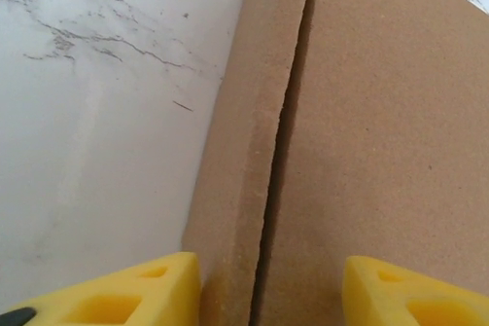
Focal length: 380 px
To center the lid at column 427, row 138 on the gripper's axis, what sideways and vertical motion is required? Use a full sentence. -> Depth aside, aligning with the lid at column 427, row 138 needs a move of 1.9 in right and 0.7 in up.
